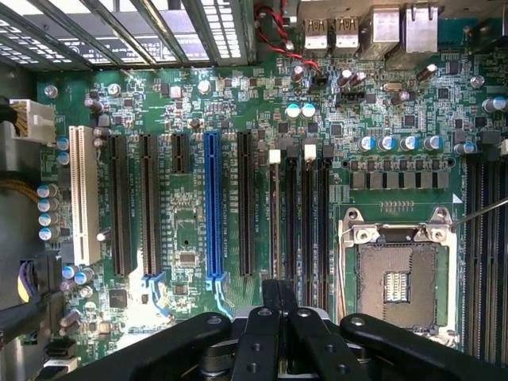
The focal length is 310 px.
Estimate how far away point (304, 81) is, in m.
0.20
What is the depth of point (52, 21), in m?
0.14
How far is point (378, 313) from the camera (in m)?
0.20
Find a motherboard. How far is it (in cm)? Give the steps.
Position in the image: (209, 182)
Edge pixels: (45, 215), (467, 197)
Apparent size = sqrt((467 - 45)**2 + (215 - 197)**2) = 422 px
Physical size ~ 26.9 cm
Distance = focal length * physical size / apparent size = 310 * 26.9 / 422 = 19.8 cm
